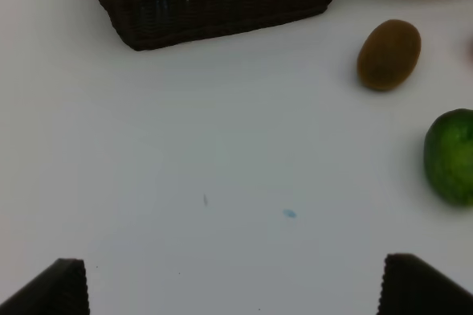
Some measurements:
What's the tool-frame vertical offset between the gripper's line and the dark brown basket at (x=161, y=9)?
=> I'd say 18mm up.
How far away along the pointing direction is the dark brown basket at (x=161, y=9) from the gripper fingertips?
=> 387mm from the fingertips.
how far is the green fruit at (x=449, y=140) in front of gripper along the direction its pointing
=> 256mm or so.
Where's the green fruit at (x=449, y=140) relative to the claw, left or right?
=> right
